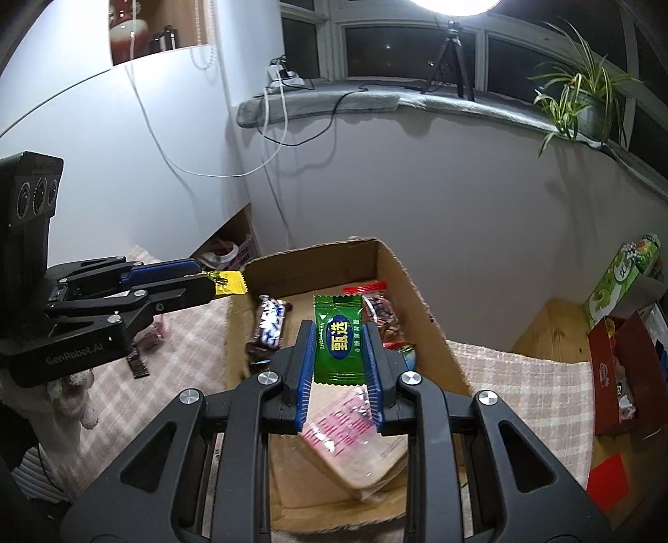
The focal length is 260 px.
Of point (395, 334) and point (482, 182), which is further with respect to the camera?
point (482, 182)

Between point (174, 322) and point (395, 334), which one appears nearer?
point (395, 334)

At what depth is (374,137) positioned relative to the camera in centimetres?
50.2

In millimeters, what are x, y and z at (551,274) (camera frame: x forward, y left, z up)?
(502, -571, -28)

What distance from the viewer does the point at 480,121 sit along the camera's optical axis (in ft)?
1.264

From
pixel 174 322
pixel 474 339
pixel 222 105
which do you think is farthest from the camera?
pixel 474 339

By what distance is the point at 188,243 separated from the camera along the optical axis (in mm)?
592

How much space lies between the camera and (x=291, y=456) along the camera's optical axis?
172 millimetres

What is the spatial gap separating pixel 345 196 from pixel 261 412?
23.85 inches

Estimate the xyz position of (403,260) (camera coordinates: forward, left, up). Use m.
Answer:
(0.684, -0.185, 0.008)

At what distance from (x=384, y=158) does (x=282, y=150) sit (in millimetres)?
269

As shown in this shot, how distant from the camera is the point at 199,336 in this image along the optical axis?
0.897 feet

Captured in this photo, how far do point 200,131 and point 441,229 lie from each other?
2.117 feet

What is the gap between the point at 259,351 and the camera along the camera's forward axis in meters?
0.228

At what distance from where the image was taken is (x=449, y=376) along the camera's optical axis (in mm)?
175

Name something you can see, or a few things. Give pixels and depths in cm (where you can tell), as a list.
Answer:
- dark chocolate bar [269,326]: 24.6 cm
- red box [618,368]
- green sachet [338,341]: 12.0 cm
- cardboard box [401,267]: 24.7 cm

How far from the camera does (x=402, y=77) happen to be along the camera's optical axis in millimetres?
970

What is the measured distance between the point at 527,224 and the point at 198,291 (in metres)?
0.623
